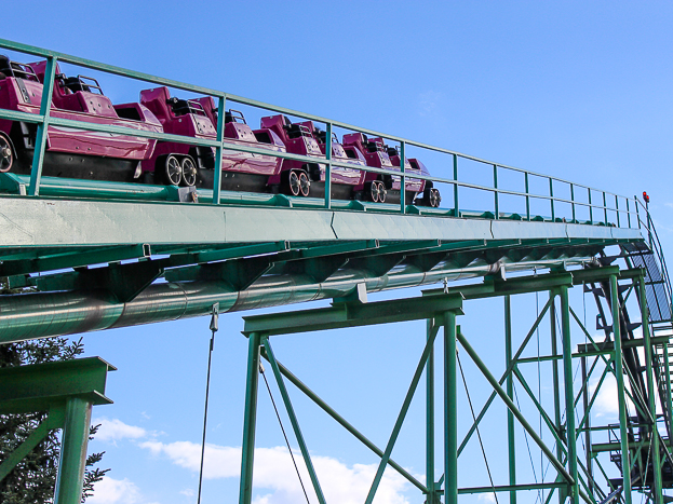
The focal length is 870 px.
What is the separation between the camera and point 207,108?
12247 mm

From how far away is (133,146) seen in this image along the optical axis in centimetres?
977

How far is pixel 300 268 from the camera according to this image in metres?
10.0

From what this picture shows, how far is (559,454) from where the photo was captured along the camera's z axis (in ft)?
54.1

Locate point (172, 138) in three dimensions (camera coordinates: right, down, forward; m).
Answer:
(-1.21, -0.84, 6.42)

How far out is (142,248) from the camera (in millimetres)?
6115

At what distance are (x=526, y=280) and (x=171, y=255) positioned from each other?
764 cm

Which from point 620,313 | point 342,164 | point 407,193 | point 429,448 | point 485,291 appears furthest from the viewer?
point 620,313

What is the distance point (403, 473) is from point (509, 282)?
3.97m

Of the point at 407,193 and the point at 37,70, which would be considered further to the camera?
the point at 407,193

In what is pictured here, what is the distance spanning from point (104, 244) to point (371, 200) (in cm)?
1034

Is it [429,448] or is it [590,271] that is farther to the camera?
[590,271]

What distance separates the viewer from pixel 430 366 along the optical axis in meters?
12.1

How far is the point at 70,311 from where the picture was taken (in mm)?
7001

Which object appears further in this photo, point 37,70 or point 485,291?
point 485,291

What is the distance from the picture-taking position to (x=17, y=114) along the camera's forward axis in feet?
17.3

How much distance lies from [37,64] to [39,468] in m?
10.2

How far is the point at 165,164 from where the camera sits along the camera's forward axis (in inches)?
399

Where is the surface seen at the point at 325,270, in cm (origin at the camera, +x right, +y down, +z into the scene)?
(-12, 21, 998)

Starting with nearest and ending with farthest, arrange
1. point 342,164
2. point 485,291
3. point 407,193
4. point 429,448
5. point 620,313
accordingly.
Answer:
point 342,164 → point 429,448 → point 485,291 → point 407,193 → point 620,313

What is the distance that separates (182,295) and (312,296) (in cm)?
214

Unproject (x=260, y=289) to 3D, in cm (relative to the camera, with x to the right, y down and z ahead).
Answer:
(-80, 40, 922)

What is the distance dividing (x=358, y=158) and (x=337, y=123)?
275 inches
